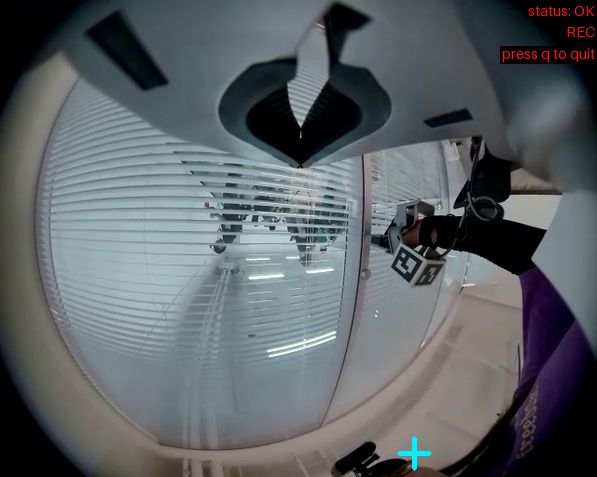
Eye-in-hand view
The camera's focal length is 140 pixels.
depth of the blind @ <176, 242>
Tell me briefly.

It's 22.7 centimetres away.

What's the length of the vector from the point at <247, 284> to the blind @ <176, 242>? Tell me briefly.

Close to 17.1 centimetres.

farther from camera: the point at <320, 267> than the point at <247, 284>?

Yes.

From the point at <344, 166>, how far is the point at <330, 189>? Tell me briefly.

approx 8.7 centimetres

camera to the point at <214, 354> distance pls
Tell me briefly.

Estimated at 26.8 centimetres.

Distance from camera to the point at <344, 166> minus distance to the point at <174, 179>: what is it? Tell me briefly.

The point at <344, 166> sits 14.2 centimetres further back.

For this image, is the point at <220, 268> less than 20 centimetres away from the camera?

No.

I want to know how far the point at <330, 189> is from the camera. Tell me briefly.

About 34.4 centimetres from the camera.

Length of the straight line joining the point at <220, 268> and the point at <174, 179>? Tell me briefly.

I'd say 20.5 centimetres.

